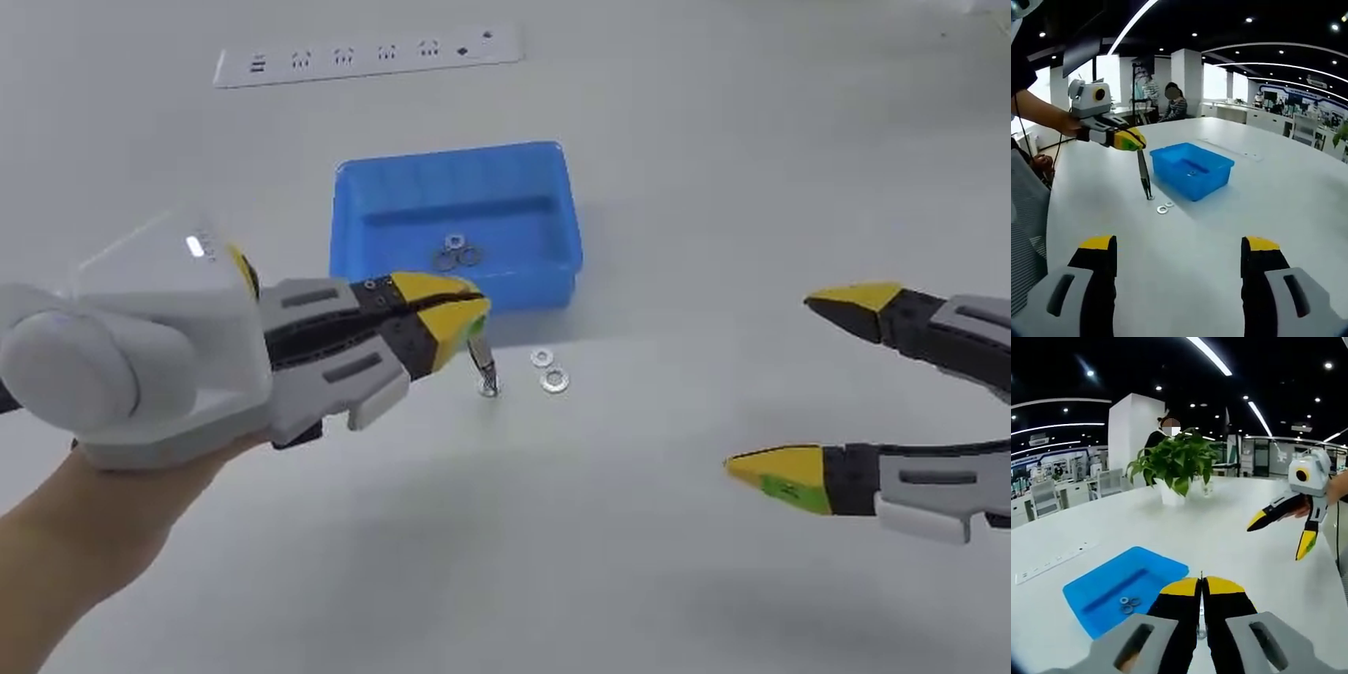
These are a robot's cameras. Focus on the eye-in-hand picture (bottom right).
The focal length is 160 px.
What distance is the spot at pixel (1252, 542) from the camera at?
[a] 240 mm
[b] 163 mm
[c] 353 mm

[c]

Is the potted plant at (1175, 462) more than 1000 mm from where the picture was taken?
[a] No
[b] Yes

[a]

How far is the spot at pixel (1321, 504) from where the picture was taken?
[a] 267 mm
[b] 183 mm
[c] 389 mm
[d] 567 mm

[b]

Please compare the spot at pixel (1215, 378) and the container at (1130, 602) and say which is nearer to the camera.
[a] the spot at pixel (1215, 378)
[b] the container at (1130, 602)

[b]

